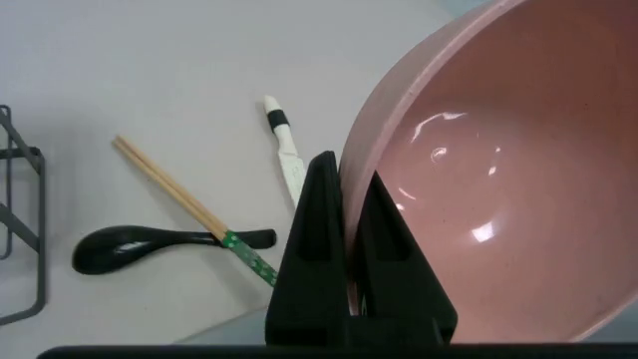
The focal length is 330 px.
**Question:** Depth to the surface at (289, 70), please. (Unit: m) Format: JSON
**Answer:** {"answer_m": 0.492}

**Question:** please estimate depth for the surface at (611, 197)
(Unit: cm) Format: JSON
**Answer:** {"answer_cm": 14.0}

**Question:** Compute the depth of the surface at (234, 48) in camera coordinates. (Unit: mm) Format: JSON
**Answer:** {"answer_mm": 484}

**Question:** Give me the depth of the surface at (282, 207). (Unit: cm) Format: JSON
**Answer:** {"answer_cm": 34.3}

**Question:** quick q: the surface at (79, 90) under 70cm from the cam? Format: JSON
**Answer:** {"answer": true}

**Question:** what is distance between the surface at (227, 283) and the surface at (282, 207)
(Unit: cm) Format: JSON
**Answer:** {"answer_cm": 9.6}

